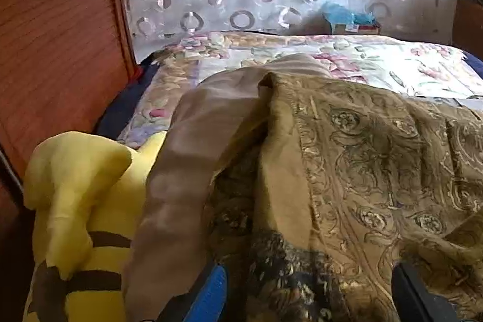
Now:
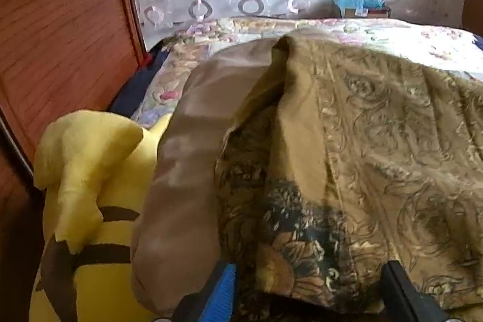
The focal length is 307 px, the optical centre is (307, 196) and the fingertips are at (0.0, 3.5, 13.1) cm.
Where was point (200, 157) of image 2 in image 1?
[187, 199]
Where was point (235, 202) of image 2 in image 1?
[223, 251]
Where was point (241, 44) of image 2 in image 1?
[229, 71]
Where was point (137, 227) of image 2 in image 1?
[128, 263]
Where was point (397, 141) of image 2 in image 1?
[378, 180]
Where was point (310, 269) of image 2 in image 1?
[297, 314]
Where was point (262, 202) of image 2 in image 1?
[248, 252]
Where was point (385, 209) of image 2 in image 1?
[366, 255]
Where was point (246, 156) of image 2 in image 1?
[233, 202]
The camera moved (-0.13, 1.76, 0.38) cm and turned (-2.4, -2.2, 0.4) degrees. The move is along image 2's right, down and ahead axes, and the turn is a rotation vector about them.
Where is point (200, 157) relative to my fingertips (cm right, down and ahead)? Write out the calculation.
In image 1: (187, 199)
Lens distortion: too large to triangulate
Depth by eye ~ 17.0 cm
Right of the camera ~ -6.3 cm
Down from the camera ~ -2.3 cm
Offset = (right, down, depth) - fingertips = (-6.3, -2.3, 17.0) - (0.0, 3.5, 13.1) = (-6.3, -5.8, 3.9) cm
Is that point where the fingertips would close? no
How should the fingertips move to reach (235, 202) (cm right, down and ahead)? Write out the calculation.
In image 1: (223, 251)
Lens distortion: small
Without the rotation = (223, 251) rotated by (2.4, 2.2, -0.4) degrees = (236, 238)
Parallax in y = 238 - 202 = 36 px
Pixels from centre = 238 - 196 = 42 px
Depth = (focal length * move down - pixels from centre * move ahead) / parallax = (307 * 1.76 - 42 * 0.38) / 36 = (540.32 - 15.96) / 36 = 524.36 / 36 = 14.6 cm
Right of the camera = (x - centre x) * depth / focal length = (235 - 307) * 14.6 / 307 = -3.4 cm
Down from the camera = (y - centre y) * depth / focal length = (202 - 196) * 14.6 / 307 = 0.3 cm
Offset = (right, down, depth) - fingertips = (-3.4, 0.3, 14.6) - (0.0, 3.5, 13.1) = (-3.4, -3.2, 1.5) cm
Is that point where the fingertips would close? no
